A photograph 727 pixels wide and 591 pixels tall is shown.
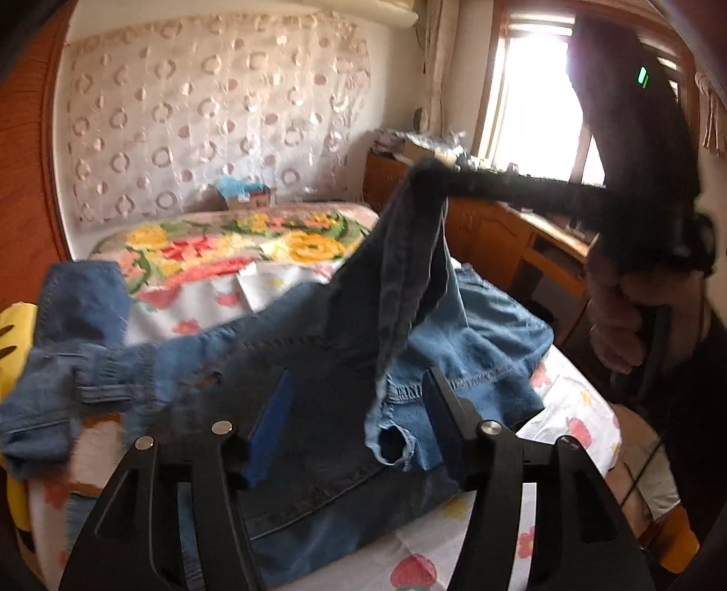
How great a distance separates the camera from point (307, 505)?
0.422 ft

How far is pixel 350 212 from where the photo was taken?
4.459ft

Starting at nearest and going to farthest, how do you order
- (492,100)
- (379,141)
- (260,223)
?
(260,223) → (492,100) → (379,141)

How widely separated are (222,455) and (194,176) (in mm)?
1910

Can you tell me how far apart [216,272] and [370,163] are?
158.5cm

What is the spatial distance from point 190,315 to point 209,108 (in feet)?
5.579

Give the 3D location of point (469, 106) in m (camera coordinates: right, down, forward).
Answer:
(0.755, -1.341, 1.425)

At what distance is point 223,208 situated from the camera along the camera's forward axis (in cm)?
165.4

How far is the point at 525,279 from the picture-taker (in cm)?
125.0

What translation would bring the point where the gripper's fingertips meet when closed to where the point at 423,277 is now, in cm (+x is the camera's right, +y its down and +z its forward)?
(3.6, -5.0, 1.6)

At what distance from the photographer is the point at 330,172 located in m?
1.864

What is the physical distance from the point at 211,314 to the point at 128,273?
27.83 inches

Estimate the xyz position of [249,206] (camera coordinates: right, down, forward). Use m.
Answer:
(-0.640, -0.597, 1.530)

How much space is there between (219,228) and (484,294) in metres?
1.044

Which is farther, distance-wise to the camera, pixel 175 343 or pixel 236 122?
pixel 236 122

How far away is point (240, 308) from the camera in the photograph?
0.298m

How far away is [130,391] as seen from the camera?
0.492 ft

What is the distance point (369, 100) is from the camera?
165.0 centimetres

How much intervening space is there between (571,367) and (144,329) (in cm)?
53.7

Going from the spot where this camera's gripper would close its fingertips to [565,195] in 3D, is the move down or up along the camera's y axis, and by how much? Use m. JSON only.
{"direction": "up", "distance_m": 0.072}

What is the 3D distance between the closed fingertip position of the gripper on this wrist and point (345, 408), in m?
0.070

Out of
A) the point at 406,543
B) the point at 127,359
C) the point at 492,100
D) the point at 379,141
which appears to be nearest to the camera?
the point at 406,543

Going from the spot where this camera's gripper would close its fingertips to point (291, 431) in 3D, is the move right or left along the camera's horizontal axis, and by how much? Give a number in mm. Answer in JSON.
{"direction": "left", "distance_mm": 41}

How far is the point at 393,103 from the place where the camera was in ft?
5.696

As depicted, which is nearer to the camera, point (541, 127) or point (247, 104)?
point (541, 127)

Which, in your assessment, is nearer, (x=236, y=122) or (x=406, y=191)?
(x=406, y=191)

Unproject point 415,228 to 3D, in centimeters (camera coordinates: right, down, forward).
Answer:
(3.1, -4.1, 14.2)
